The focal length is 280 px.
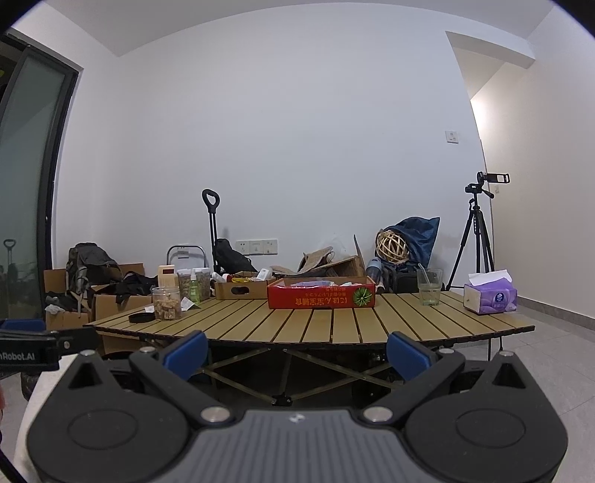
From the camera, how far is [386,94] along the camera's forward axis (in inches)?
58.54

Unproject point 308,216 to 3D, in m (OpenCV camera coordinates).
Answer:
(0.058, -0.308, 1.607)

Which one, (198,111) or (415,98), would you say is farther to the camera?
(198,111)

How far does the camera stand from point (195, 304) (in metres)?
0.948

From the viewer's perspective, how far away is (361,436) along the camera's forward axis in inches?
1.93

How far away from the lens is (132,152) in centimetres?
169.3

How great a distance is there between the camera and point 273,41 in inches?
60.08

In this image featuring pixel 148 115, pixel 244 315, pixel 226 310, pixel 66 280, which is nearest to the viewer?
pixel 244 315

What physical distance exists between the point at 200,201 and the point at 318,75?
115.8 cm

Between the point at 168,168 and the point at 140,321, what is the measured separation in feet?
4.497

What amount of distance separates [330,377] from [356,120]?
4.978 ft

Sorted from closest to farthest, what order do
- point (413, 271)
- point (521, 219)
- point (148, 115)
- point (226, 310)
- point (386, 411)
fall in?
1. point (386, 411)
2. point (226, 310)
3. point (413, 271)
4. point (148, 115)
5. point (521, 219)

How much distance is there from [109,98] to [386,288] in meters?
2.649

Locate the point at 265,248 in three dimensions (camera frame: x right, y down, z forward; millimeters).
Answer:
(-197, -119, 1653)

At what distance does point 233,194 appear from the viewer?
1648 mm

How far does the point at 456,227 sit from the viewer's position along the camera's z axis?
1502mm

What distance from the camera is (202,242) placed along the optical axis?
169.2cm

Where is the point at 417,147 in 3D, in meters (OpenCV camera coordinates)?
(0.741, -0.755, 1.497)

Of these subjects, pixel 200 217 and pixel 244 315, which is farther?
pixel 200 217

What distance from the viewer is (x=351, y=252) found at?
5.173 feet

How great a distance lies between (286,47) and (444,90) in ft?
3.818

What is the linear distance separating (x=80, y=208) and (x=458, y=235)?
2718 mm
